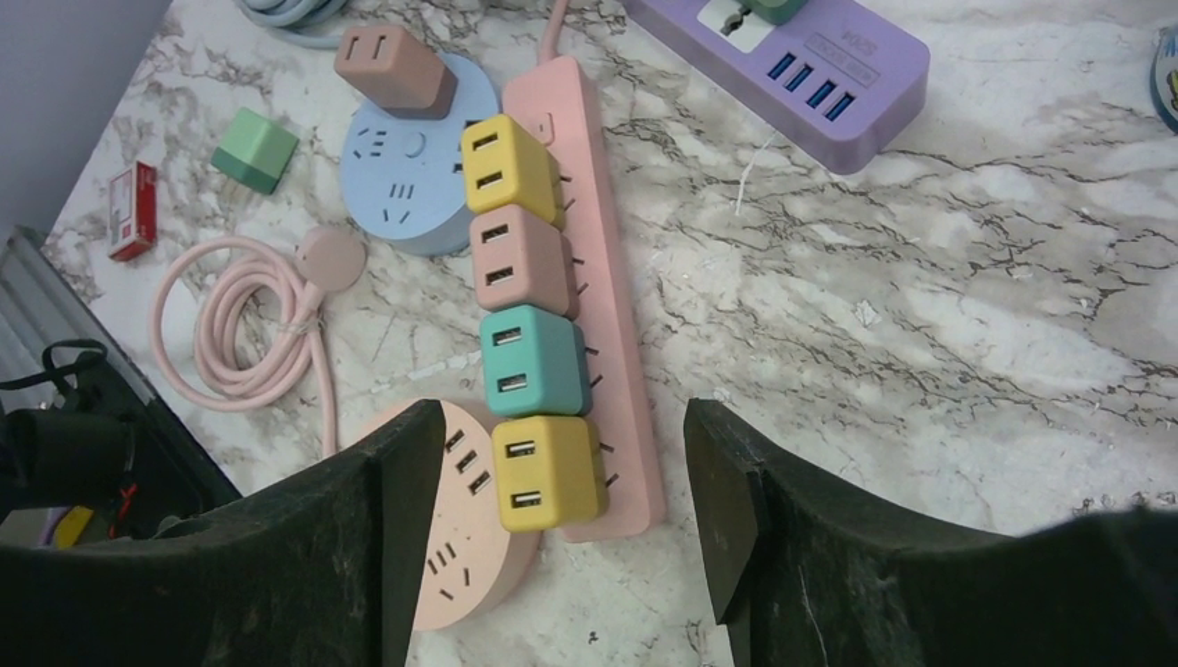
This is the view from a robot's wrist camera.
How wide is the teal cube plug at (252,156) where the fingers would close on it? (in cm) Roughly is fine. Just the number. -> 4
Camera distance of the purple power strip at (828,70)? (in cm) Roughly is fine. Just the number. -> 24
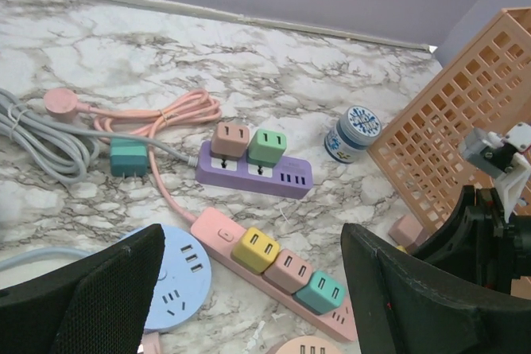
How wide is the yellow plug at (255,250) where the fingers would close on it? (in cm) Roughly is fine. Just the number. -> 4
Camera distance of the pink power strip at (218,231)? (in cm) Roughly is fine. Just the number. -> 40
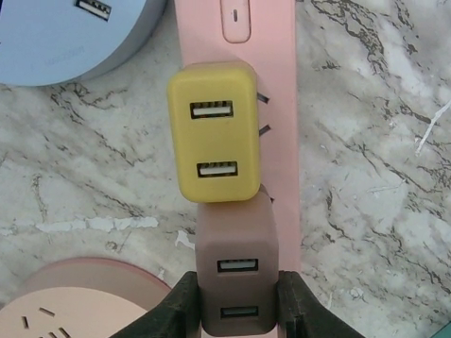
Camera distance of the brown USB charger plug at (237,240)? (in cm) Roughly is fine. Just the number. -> 12
